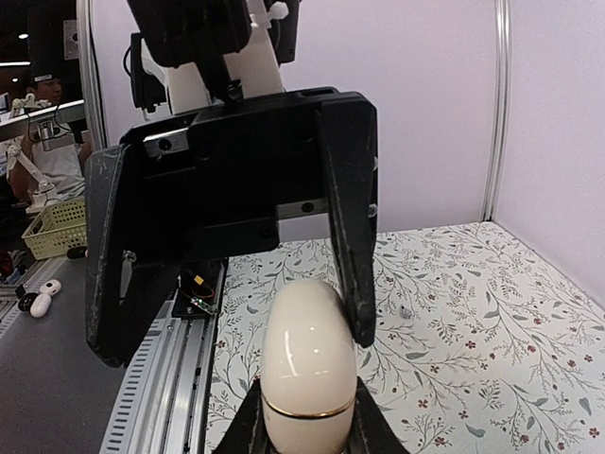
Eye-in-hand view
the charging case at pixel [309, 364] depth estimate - 6.1 cm
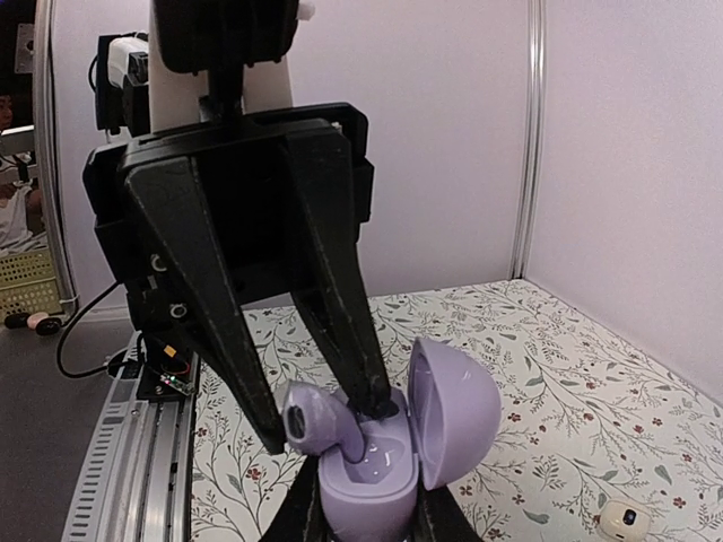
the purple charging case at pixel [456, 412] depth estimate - 6.7 cm
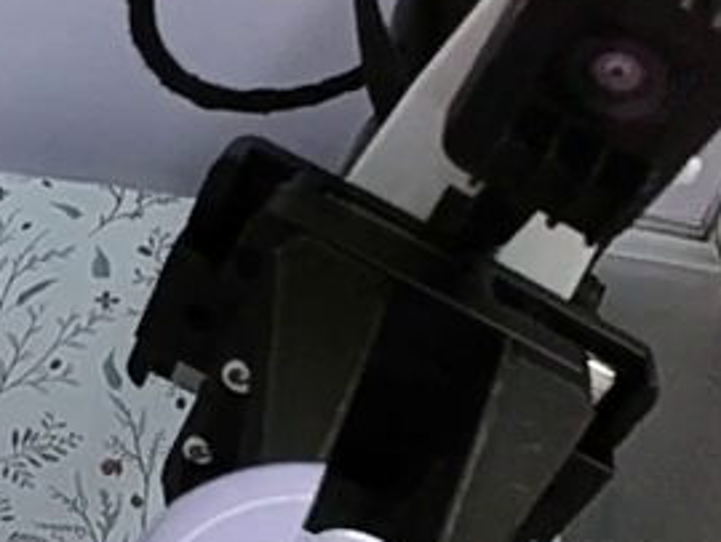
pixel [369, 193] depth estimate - 18.2 cm
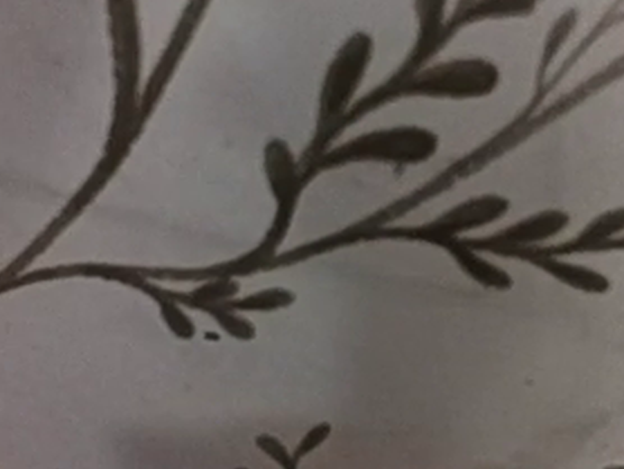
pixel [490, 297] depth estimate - 6.7 cm
